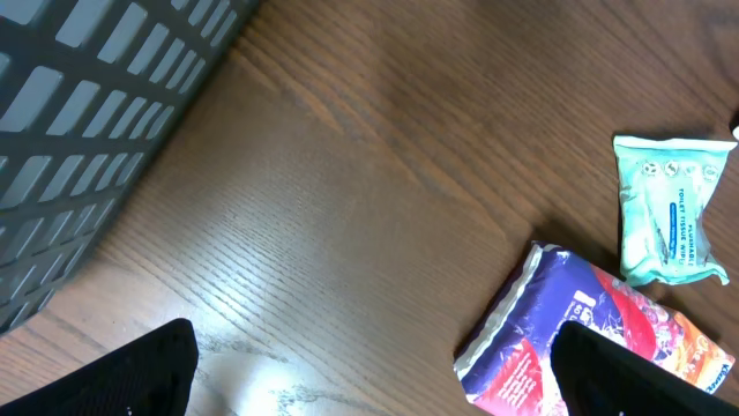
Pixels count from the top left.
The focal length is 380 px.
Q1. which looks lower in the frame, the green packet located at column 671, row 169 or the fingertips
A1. The fingertips

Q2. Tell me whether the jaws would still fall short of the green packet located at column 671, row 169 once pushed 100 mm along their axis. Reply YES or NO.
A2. YES

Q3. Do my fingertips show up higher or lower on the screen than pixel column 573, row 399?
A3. Higher

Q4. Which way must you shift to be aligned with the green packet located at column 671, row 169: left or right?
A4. Right

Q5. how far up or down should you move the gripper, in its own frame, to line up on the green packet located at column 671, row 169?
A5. Down 28 mm

